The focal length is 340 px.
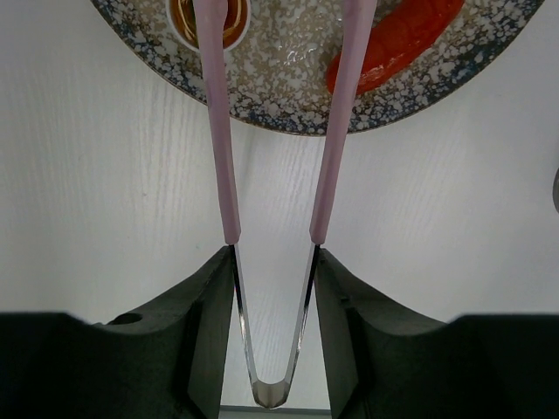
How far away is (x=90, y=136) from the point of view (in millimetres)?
222

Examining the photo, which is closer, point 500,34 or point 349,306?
point 349,306

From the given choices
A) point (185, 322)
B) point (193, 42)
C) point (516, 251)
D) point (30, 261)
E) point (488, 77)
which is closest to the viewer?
point (185, 322)

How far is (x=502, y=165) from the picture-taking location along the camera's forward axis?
0.256 metres

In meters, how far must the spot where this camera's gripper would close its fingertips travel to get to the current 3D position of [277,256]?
0.129

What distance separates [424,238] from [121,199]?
0.239 meters

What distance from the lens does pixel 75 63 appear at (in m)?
0.202

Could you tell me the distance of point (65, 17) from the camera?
0.191m

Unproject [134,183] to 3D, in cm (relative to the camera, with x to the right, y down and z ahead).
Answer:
(-10.4, -2.0, 24.0)

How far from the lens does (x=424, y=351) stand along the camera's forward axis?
4.6 cm

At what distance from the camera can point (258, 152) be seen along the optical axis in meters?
0.236

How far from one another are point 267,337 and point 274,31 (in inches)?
10.00

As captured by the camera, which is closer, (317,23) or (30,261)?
(317,23)

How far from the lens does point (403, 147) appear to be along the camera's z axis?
9.56 inches

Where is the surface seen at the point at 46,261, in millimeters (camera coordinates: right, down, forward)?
(-183, 38, 263)

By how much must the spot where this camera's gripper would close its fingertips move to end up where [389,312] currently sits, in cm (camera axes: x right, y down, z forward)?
(2.8, 0.4, -6.9)

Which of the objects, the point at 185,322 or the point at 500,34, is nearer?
the point at 185,322

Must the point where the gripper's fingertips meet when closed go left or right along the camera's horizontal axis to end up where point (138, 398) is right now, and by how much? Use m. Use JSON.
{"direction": "left", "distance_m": 0.021}

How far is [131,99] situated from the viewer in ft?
0.702

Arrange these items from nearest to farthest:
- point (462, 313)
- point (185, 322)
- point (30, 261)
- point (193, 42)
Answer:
point (185, 322)
point (193, 42)
point (30, 261)
point (462, 313)

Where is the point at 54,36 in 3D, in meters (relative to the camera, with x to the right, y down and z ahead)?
(-0.131, -0.102, 0.195)

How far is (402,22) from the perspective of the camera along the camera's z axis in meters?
0.179

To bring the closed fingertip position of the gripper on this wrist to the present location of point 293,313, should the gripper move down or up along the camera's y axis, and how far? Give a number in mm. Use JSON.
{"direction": "down", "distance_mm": 72}

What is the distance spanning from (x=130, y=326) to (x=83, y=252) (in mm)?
233

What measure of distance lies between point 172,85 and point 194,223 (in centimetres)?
9.9

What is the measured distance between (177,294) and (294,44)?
16.7 cm

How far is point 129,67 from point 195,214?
0.106 metres
